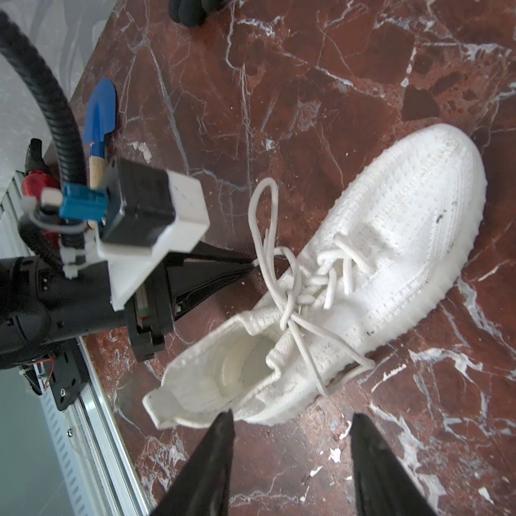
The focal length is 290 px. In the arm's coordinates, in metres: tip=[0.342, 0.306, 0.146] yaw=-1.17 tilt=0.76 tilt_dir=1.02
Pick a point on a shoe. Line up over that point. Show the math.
Shoe: pixel (380, 262)
Spot straight below the gripper: (366, 361)
Error right in the image ≈ 0.013 m
Error up in the image ≈ 0.060 m
Image right, in the arm's axes = (cos(yaw), sin(yaw)) = (cos(-1.17), sin(-1.17)) = (0.390, -0.921)
Image up, in the arm's axes = (-sin(yaw), cos(yaw)) = (0.921, 0.390)
Move = error right × image right + error up × image up = 0.013 × (0.390, -0.921) + 0.060 × (0.921, 0.390) = (0.060, 0.011) m
New position = tip + move = (0.342, 0.306) + (0.060, 0.011) = (0.402, 0.317) m
Length of the move = √(0.060² + 0.011²) = 0.061 m
Lined up to begin with (within 0.02 m)? 0.061 ≥ 0.02, so no
